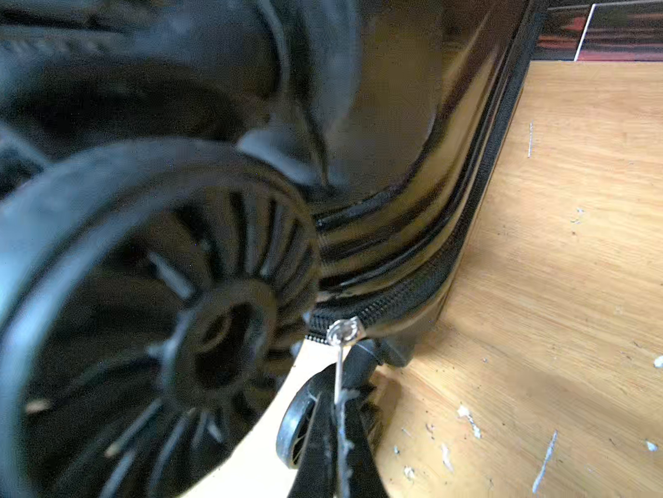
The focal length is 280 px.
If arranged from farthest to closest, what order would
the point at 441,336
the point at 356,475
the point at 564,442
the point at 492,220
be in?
1. the point at 492,220
2. the point at 441,336
3. the point at 564,442
4. the point at 356,475

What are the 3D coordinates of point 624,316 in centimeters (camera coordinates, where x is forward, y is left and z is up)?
(18.1, -18.4, -3.9)

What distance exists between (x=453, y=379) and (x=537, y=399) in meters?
0.045

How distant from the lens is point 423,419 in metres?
0.175

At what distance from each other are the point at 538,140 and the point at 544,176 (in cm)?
5.2

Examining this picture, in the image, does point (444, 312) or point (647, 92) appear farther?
point (647, 92)

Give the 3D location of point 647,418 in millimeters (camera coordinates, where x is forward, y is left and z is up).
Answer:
(152, -167, -83)

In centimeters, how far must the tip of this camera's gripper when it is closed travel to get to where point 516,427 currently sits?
13.4

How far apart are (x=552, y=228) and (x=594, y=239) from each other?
0.086 ft

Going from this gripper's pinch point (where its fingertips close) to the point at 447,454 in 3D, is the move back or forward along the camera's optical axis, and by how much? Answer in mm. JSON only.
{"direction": "forward", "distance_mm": 68}

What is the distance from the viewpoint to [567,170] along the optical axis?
10.06 inches

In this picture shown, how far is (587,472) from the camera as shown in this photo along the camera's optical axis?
0.479 ft

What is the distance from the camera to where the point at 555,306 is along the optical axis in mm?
193

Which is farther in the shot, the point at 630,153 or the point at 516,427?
the point at 630,153

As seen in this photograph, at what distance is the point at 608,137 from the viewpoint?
26.5 cm

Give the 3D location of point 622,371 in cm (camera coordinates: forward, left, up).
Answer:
(16.5, -16.7, -6.5)

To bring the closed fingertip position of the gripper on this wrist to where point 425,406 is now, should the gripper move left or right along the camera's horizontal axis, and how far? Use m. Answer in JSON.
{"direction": "right", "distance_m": 0.061}

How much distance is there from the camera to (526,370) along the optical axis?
17.7 centimetres

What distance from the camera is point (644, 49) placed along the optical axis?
1.038 ft

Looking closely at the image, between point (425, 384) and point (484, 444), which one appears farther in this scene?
point (425, 384)

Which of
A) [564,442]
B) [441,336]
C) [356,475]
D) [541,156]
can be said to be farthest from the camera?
[541,156]

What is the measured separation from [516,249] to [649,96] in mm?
225

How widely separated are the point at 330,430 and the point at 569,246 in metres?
0.233

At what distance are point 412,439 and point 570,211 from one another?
208 millimetres

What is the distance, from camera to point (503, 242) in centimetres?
23.0

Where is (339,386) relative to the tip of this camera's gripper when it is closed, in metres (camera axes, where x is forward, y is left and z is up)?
(0.001, -0.005, 0.006)

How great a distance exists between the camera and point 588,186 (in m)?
0.240
